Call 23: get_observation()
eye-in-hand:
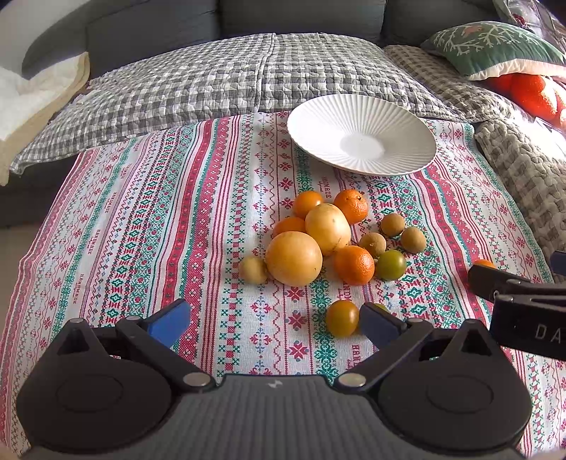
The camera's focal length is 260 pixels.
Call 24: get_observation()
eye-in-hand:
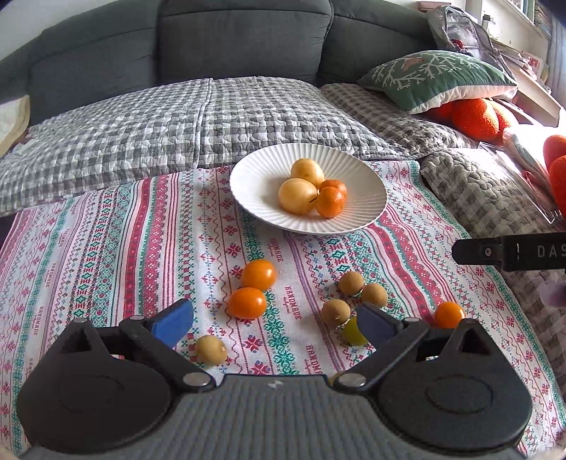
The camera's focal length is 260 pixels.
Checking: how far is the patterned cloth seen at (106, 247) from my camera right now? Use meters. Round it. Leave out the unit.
0.29
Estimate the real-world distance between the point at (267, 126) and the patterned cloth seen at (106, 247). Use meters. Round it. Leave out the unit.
0.32
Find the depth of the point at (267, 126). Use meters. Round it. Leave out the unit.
0.43
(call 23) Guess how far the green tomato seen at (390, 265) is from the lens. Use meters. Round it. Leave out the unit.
0.22
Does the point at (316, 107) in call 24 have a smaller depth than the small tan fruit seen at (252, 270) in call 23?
No
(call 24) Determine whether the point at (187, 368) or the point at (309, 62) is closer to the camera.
point at (187, 368)
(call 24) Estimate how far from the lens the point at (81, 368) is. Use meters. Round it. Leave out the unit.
0.05
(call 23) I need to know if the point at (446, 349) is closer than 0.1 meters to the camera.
Yes
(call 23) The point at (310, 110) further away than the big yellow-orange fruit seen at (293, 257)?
Yes
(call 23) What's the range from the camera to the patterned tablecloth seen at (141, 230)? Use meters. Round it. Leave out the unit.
0.30
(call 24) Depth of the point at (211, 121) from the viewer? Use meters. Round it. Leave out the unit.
0.43
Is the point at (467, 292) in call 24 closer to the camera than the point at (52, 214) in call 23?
Yes
